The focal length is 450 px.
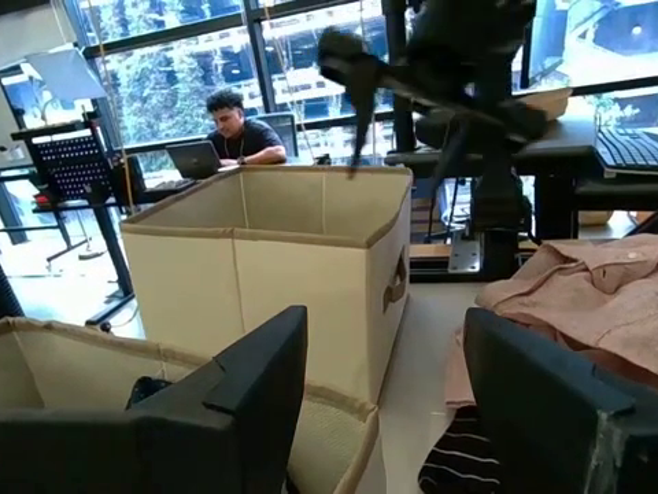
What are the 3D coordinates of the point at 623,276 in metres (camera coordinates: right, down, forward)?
(0.362, 0.036, 0.538)

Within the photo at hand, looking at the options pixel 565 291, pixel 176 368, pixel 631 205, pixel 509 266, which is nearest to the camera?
pixel 176 368

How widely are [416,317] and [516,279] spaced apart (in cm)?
15.2

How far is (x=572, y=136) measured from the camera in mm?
1009

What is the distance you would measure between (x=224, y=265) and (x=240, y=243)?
34 mm

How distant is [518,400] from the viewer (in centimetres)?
7.6

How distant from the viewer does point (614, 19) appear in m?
3.078

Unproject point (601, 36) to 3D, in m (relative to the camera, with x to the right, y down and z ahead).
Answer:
(1.946, -1.505, 3.138)

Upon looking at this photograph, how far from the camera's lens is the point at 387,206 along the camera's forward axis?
2.231 ft

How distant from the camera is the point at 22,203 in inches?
146.73

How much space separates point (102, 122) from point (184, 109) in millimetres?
1402

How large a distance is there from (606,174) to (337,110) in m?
2.787

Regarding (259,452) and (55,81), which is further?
(55,81)

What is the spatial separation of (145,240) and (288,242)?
16.6cm

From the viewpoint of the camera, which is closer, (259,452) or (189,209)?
(259,452)

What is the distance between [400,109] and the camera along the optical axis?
3.651ft

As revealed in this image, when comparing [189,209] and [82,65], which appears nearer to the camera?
[189,209]

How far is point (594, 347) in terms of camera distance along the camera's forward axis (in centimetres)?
42.2

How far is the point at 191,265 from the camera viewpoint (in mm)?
476

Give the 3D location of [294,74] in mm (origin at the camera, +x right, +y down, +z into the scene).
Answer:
(-274, -1347, 3484)

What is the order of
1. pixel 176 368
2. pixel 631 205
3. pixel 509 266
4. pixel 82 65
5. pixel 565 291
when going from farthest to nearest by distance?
pixel 82 65, pixel 631 205, pixel 509 266, pixel 565 291, pixel 176 368

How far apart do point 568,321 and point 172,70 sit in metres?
3.833

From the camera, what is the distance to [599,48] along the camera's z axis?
124.79 inches
